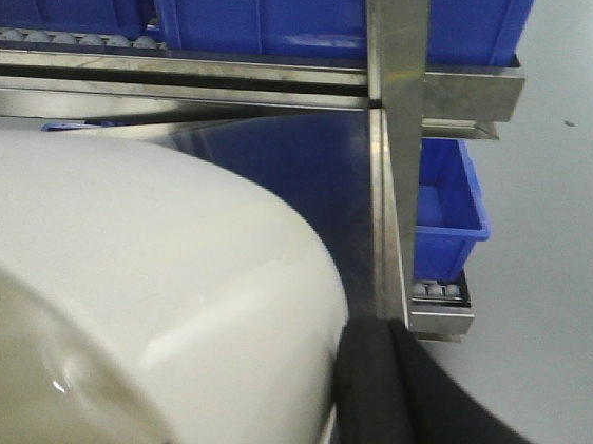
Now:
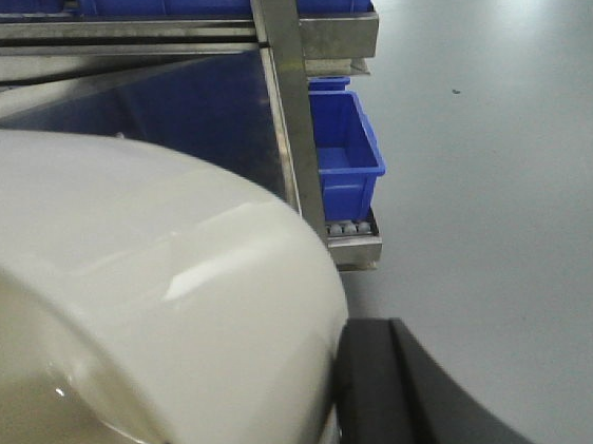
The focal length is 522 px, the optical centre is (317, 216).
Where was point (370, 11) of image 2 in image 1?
[515, 66]
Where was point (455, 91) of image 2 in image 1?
[567, 122]
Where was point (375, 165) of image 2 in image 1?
[477, 227]
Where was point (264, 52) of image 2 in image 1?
[374, 114]
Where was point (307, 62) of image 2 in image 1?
[424, 122]
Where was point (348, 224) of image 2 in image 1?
[434, 284]
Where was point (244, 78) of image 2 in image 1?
[348, 153]
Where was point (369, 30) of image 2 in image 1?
[509, 90]
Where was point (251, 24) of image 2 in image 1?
[363, 73]
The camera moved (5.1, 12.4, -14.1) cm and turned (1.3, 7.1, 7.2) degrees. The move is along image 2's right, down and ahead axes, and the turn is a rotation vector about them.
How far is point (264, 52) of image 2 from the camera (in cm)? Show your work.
Match in image 1: (374, 114)
Lens distortion: small
Without the rotation = (374, 114) rotated by (-1.3, -7.1, -7.2) degrees = (297, 124)
Parallax in y = 124 − 52 = 72 px
Pixels from centre = 124 − 216 = -92 px
Depth = (focal length × move down − pixels from centre × move ahead) / parallax = (522 × 12.4 − (-92) × (-14.1)) / 72 = (6472.8 − 1297.2) / 72 = 5175.6 / 72 = 71.9 cm
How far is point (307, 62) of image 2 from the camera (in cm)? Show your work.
Match in image 1: (424, 122)
Lens distortion: small
Without the rotation = (424, 122) rotated by (-1.3, -7.1, -7.2) degrees = (346, 127)
Parallax in y = 127 − 62 = 65 px
Pixels from centre = 127 − 216 = -89 px
Depth = (focal length × move down − pixels from centre × move ahead) / parallax = (522 × 12.4 − (-89) × (-14.1)) / 65 = (6472.8 − 1254.9) / 65 = 5217.9 / 65 = 80.3 cm
